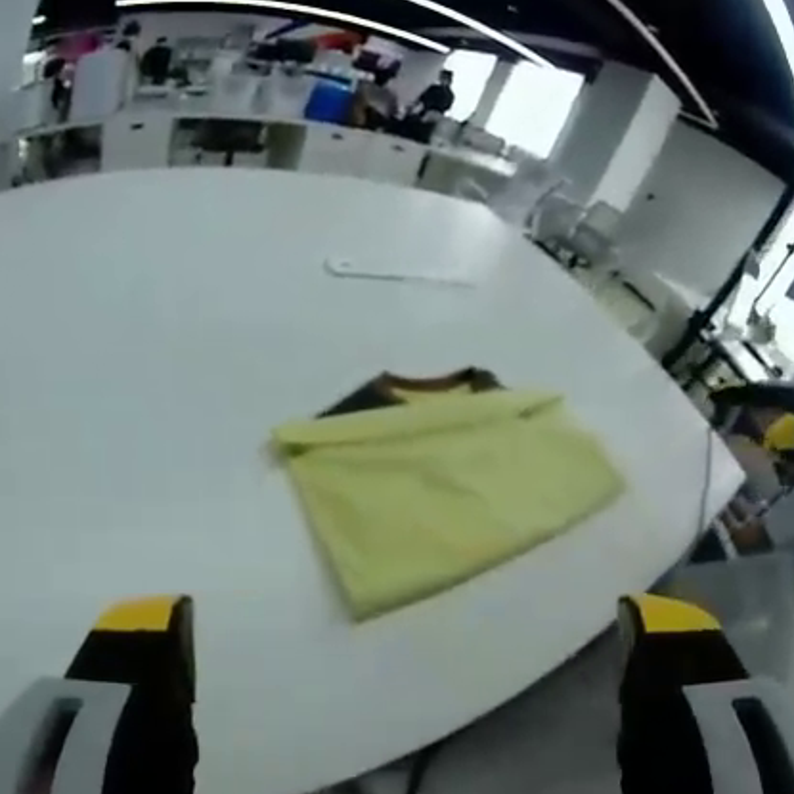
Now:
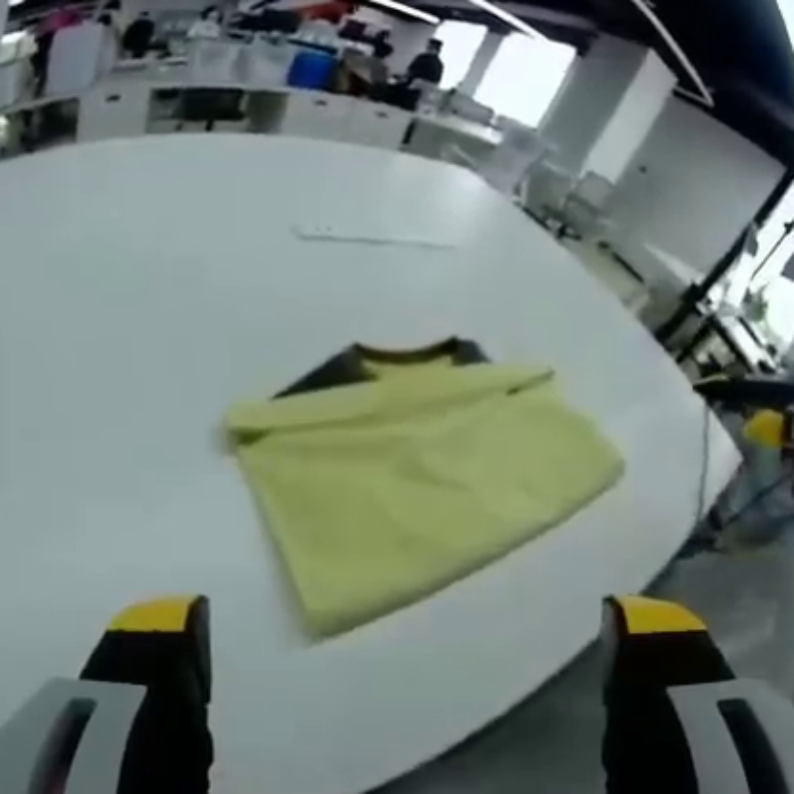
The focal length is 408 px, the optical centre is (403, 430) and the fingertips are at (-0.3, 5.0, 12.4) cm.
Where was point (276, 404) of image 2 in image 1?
[319, 423]
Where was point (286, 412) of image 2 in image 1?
[328, 430]
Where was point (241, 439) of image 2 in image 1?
[291, 452]
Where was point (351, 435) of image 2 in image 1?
[384, 451]
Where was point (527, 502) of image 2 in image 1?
[540, 511]
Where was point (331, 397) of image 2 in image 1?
[367, 418]
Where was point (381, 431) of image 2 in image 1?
[411, 448]
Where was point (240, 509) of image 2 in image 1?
[286, 514]
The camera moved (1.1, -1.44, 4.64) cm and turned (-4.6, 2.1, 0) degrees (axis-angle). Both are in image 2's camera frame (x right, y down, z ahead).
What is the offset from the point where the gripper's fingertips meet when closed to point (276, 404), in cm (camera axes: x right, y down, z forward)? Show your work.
In image 1: (319, 423)
Lens distortion: too large to triangulate
Depth ≈ 30.4 cm
Right of the camera ≈ -9.8 cm
Down from the camera ≈ -2.0 cm
Offset = (right, down, depth) − fingertips = (-9.8, -2.0, 30.4) − (-0.3, 5.0, 12.4) = (-9.5, -7.0, 18.0) cm
Between the fingers? no
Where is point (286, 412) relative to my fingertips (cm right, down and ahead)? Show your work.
In image 1: (328, 430)
Lens distortion: too large to triangulate
Depth ≈ 30.4 cm
Right of the camera ≈ -9.0 cm
Down from the camera ≈ -1.4 cm
Offset = (right, down, depth) − fingertips = (-9.0, -1.4, 30.4) − (-0.3, 5.0, 12.4) = (-8.7, -6.4, 18.0) cm
Between the fingers? no
